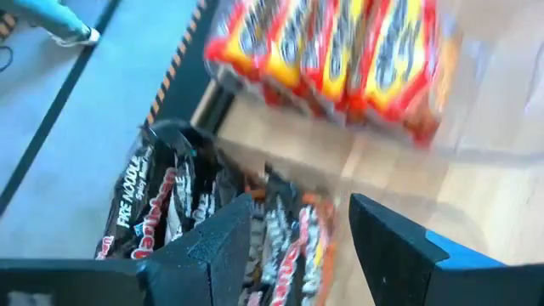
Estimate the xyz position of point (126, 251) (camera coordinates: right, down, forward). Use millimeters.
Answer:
(-100, 64, 184)

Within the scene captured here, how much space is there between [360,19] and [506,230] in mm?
230

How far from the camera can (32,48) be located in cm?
158.5

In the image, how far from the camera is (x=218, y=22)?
0.726ft

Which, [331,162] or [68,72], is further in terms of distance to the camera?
[68,72]

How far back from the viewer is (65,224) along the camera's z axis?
1.28 m

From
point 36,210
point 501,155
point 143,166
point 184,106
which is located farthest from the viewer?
point 36,210

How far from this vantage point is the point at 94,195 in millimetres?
1282

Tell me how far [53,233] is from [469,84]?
5.404 feet

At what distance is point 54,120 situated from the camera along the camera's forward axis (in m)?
1.47

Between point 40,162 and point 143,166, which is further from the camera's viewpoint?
point 40,162

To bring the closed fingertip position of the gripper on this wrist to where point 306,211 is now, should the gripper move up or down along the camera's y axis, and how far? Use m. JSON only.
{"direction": "down", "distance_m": 0.022}

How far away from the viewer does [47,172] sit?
4.471 ft

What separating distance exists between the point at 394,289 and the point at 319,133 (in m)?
0.23

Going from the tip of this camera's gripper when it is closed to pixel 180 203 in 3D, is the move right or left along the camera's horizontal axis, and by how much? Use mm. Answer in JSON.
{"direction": "left", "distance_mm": 75}

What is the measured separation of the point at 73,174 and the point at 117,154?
0.25 meters

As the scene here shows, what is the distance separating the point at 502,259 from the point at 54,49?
2.08 metres

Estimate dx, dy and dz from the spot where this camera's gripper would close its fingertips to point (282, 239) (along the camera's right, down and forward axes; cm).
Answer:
(-0.4, 4.0, 8.5)

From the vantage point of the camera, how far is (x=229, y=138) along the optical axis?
12.25 inches

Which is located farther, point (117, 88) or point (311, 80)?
point (117, 88)

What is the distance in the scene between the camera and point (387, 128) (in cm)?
25.7

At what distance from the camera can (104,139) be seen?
1.34 metres

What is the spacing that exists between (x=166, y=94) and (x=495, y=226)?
376 mm

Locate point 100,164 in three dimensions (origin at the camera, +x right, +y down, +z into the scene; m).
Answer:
(-0.835, 0.041, 1.313)

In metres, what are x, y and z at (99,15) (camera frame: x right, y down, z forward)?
(-0.981, -0.788, 1.529)

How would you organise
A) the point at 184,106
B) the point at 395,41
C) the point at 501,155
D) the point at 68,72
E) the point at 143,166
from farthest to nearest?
1. the point at 68,72
2. the point at 184,106
3. the point at 501,155
4. the point at 395,41
5. the point at 143,166

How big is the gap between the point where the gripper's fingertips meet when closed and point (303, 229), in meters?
0.10
